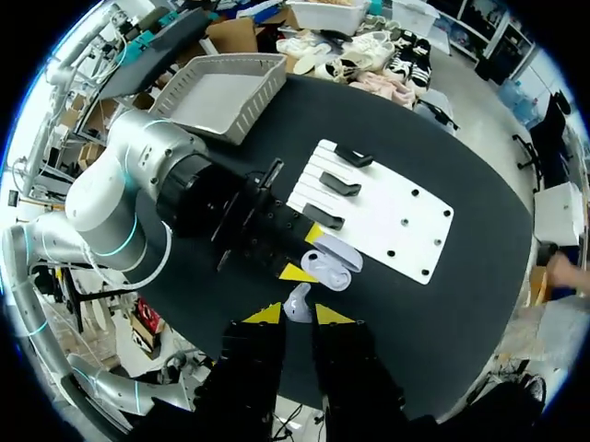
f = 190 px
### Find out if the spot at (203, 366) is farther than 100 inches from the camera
No.

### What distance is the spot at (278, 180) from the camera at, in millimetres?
352

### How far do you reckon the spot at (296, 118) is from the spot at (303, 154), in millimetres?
92

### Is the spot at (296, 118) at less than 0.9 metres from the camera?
Yes.

